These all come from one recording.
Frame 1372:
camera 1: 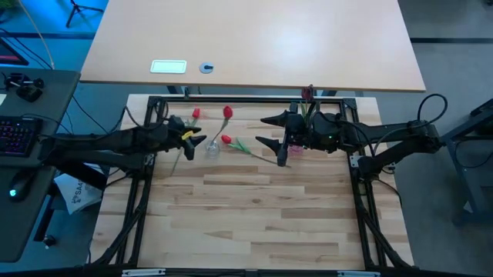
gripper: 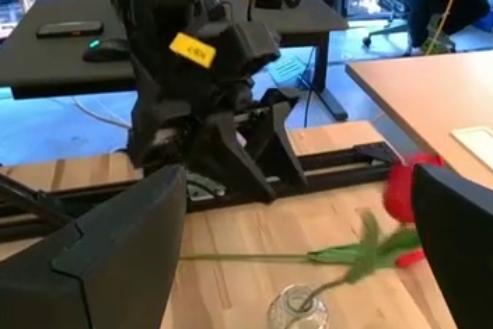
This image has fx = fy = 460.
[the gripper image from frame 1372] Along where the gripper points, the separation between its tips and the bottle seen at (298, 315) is 0.225 m.
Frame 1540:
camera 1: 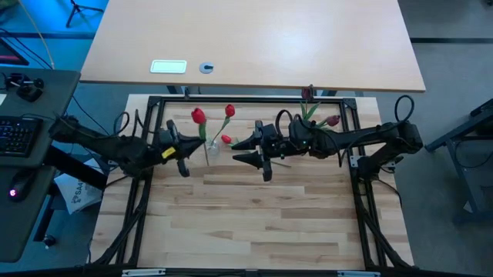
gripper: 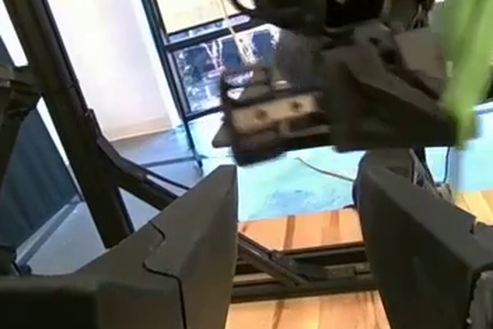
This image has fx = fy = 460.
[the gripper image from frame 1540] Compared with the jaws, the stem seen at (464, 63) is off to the right.
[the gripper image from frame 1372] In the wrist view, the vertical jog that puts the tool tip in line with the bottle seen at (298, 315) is 0.270 m down.
